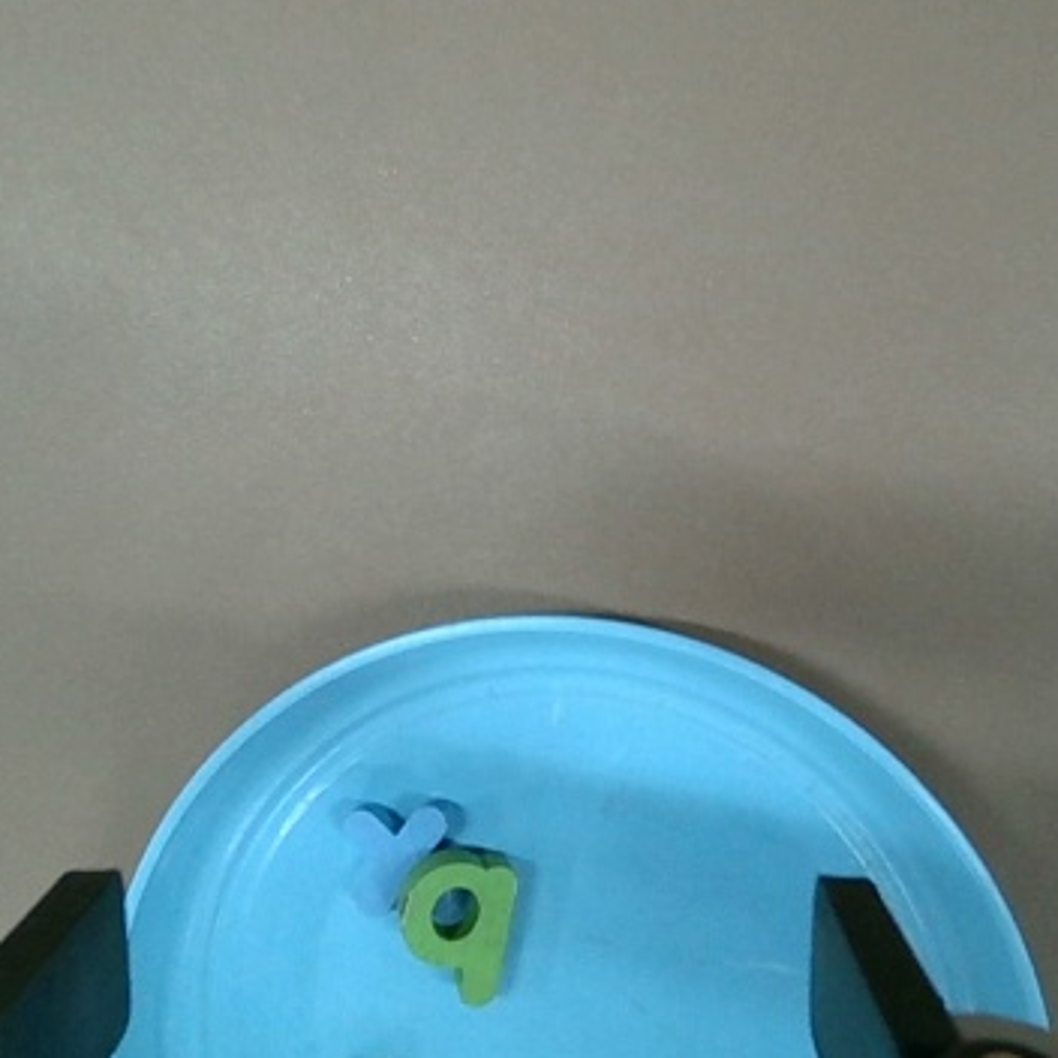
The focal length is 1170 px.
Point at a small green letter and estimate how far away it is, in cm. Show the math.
Pixel: (461, 936)
Edge pixels: (403, 916), (507, 934)
Apparent size = √((507 − 403)² + (934 − 916)²) = 106 px
Real size ≈ 2.3 cm
Distance = focal length × real size ÷ apparent size = 1170 × 2.3 ÷ 106 = 25.4 cm
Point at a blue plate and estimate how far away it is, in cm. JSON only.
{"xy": [668, 795], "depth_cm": 25.7}
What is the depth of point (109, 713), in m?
0.280
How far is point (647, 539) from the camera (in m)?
0.259
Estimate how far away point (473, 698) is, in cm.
25.9
